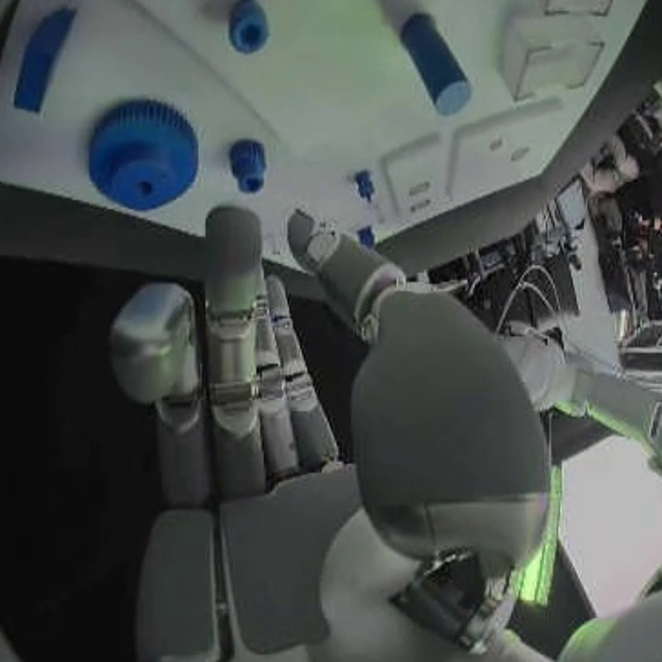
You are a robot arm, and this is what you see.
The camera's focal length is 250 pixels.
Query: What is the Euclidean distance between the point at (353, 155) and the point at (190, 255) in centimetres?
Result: about 18.1 centimeters
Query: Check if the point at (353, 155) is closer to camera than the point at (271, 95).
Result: no
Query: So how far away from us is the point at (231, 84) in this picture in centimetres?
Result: about 8.7 centimeters
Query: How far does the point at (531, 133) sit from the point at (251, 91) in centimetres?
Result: about 24.4 centimeters
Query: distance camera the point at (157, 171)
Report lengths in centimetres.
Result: about 9.4 centimeters
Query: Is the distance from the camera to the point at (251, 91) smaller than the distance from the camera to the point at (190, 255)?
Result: yes
